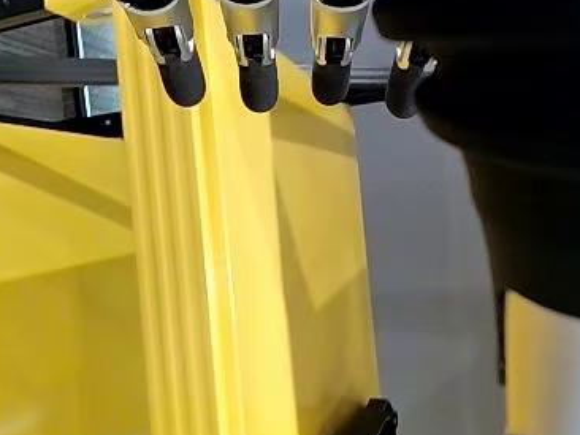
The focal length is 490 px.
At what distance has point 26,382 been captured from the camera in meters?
0.541

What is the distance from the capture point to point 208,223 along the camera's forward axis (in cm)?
26.3

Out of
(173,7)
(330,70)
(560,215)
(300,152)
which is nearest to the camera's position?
(560,215)

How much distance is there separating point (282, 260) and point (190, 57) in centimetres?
22.3

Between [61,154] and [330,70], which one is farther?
[61,154]

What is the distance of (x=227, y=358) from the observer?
263 millimetres

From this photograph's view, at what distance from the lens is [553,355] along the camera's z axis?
0.194 feet

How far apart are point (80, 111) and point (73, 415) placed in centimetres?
46.7

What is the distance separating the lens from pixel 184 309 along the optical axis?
10.20 inches

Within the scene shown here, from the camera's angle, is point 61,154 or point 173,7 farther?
point 61,154

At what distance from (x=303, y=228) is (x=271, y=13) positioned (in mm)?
279

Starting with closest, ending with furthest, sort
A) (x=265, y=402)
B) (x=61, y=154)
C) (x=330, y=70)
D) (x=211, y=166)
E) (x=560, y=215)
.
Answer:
(x=560, y=215) → (x=330, y=70) → (x=211, y=166) → (x=265, y=402) → (x=61, y=154)

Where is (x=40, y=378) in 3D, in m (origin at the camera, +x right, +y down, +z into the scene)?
(-0.285, 0.185, 0.558)

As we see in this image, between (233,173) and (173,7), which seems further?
(233,173)

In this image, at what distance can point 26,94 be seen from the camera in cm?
73.8

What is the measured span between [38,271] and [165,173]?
39.5 centimetres

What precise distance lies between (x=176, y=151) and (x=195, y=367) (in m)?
0.114

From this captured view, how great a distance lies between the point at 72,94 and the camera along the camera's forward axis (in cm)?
80.0

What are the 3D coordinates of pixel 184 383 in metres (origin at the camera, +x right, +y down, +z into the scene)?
(-0.056, 0.088, 0.259)

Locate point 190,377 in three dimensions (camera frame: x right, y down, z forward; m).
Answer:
(-0.052, 0.084, 0.258)

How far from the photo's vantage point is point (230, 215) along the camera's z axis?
10.86 inches

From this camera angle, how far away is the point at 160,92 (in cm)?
26.3

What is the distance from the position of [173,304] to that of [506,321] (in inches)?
8.59
